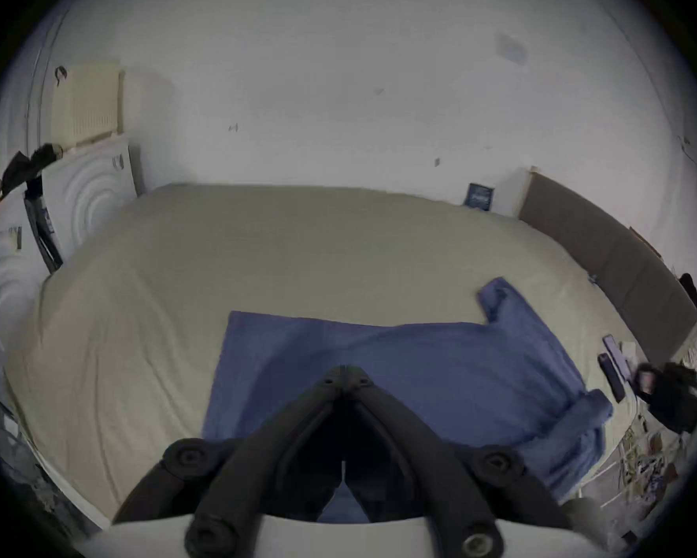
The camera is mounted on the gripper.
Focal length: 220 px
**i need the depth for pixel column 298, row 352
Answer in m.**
Around 0.285 m.

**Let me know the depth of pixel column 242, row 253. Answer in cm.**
Around 44.4 cm.

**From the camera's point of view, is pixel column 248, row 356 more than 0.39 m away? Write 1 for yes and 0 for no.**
0

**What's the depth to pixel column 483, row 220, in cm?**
Around 86.2 cm.

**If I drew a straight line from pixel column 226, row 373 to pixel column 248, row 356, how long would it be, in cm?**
Around 3.9 cm.

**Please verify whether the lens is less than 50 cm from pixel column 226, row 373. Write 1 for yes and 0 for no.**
1

